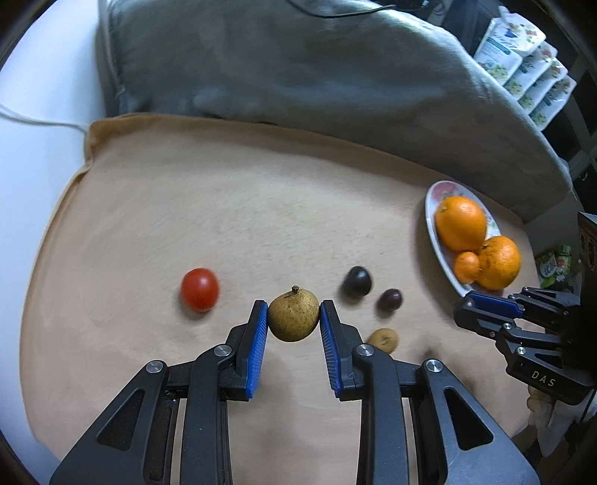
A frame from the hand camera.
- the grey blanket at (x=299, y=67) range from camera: 6.8 inches
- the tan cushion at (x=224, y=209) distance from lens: 8.2 inches
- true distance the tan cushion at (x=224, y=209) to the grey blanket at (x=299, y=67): 6.3 inches
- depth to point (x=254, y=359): 3.0 inches
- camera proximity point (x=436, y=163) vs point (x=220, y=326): Point (x=220, y=326)
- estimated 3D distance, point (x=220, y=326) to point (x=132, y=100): 11.5 inches
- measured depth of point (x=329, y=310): 4.3 inches
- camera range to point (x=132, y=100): 7.5 inches
